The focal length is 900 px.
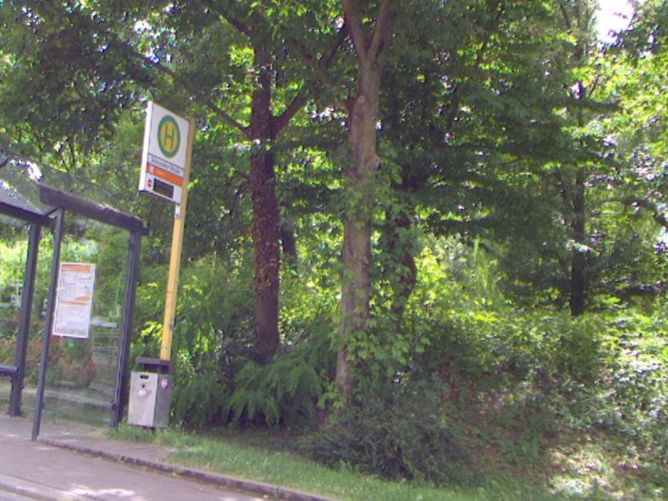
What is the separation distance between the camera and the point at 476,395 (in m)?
13.2

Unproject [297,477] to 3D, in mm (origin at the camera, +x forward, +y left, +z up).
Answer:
(7959, 334, -1961)

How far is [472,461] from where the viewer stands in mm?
10048

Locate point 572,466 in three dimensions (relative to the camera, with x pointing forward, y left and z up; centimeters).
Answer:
(1114, -281, -251)

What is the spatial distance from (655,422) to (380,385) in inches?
164

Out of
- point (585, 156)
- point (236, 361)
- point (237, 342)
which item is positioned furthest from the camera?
point (237, 342)

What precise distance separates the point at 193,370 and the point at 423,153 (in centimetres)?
450

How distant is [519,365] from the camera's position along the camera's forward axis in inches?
553

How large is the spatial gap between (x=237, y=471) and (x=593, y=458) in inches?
208

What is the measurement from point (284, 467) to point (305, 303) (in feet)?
26.1

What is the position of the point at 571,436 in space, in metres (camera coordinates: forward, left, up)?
(11.99, -3.00, -2.32)

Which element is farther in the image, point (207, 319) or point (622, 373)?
point (622, 373)

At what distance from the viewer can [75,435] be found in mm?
9403

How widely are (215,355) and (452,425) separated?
3.41 m

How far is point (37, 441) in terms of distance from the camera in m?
8.34

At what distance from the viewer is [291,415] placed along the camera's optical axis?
12.2 meters

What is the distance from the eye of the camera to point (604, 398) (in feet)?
41.8

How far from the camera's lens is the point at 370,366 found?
32.4 ft

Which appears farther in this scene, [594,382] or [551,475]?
[594,382]

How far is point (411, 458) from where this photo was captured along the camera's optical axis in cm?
950

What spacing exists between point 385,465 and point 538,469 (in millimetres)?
2556

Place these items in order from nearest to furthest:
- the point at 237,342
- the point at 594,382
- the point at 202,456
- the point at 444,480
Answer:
the point at 202,456, the point at 444,480, the point at 594,382, the point at 237,342

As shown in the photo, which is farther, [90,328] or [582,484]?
[582,484]
